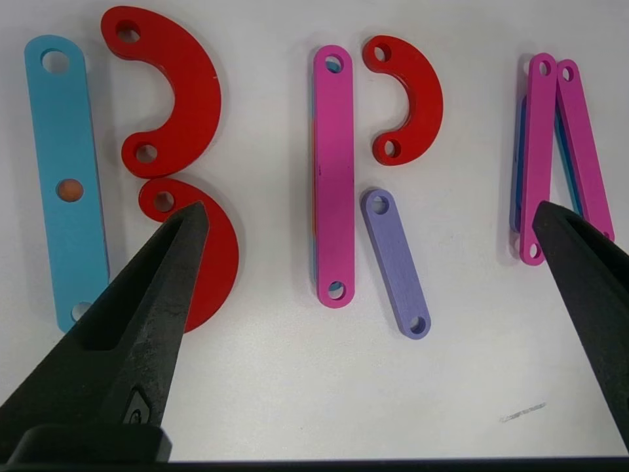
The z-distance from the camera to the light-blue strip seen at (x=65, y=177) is 17.4 centimeters.
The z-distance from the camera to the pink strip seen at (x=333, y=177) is 21.1 centimeters.
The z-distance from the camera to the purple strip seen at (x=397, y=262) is 22.9 centimeters.
